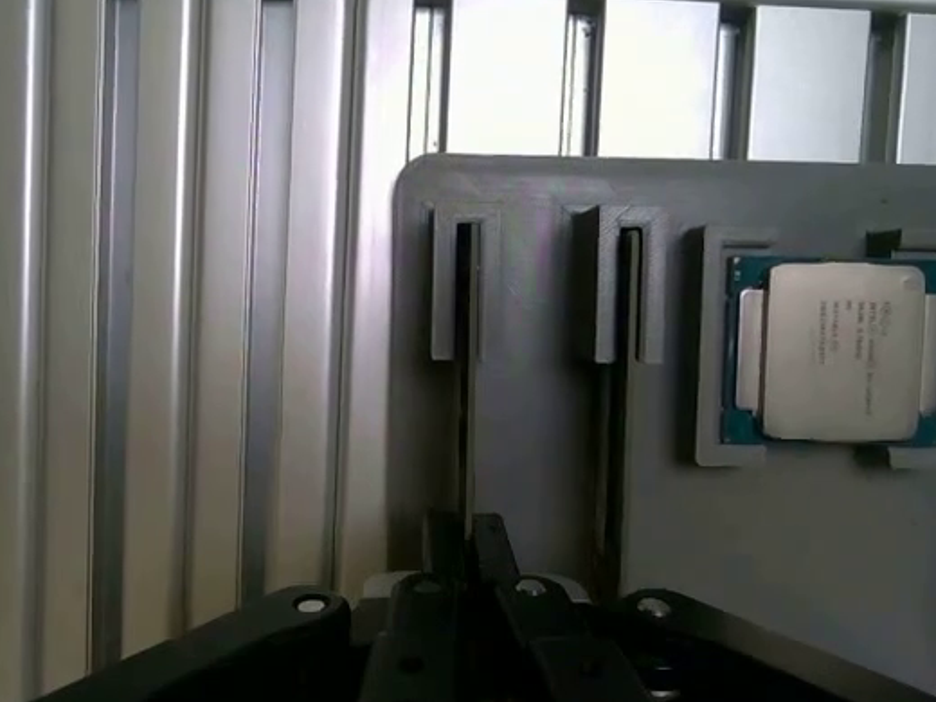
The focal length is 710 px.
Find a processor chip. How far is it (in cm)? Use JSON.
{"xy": [845, 323], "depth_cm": 16.5}
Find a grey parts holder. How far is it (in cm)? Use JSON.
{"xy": [816, 540], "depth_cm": 18.0}
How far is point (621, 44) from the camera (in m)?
0.18
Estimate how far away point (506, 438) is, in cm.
18.0
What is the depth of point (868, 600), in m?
0.18
